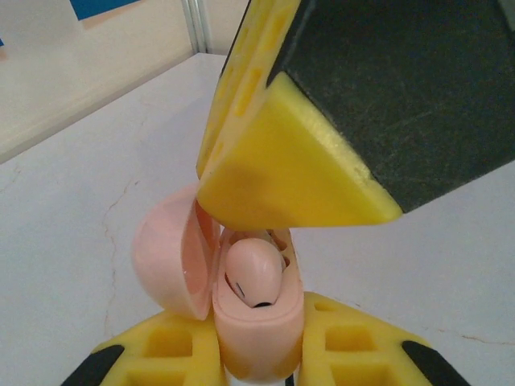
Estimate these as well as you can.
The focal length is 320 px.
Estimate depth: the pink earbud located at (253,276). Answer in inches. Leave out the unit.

2.6

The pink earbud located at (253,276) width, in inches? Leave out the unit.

0.5

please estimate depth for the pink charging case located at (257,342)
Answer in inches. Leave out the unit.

2.4

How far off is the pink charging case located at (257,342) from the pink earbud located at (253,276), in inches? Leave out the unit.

0.5

